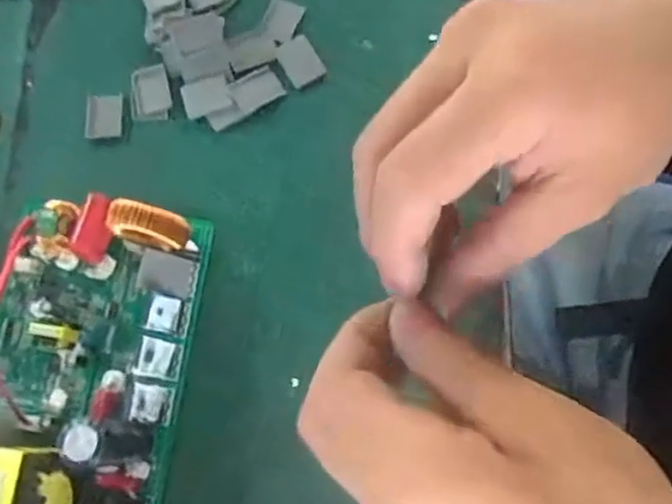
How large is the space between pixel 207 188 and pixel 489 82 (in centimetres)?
18.4

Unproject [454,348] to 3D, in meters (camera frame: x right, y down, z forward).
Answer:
(0.037, 0.030, 0.212)

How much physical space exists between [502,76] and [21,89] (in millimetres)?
274

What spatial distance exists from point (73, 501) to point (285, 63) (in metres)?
0.23

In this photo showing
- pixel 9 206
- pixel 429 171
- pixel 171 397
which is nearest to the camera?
pixel 429 171

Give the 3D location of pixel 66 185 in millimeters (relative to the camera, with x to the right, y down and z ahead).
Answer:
(-135, -33, 338)

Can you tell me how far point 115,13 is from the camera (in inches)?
14.21

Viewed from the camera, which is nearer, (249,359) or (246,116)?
(249,359)

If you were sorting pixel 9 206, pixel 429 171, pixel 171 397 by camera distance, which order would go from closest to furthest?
pixel 429 171 < pixel 171 397 < pixel 9 206

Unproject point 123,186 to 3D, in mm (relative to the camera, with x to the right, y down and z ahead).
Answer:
(-106, -33, 336)

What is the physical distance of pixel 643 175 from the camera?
0.707 ft

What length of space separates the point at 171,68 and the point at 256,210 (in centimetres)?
8.8

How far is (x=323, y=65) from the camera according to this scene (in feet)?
1.14

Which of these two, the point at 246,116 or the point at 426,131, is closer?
the point at 426,131

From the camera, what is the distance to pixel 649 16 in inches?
8.48

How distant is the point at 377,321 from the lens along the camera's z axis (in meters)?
0.22

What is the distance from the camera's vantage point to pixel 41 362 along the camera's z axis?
310 millimetres

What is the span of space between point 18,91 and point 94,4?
6.2cm

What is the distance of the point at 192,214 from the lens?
1.079 ft

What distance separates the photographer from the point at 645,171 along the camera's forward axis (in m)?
0.22

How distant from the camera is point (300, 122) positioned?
340 millimetres

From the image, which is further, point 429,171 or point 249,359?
point 249,359

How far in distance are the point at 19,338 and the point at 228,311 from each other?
98 mm
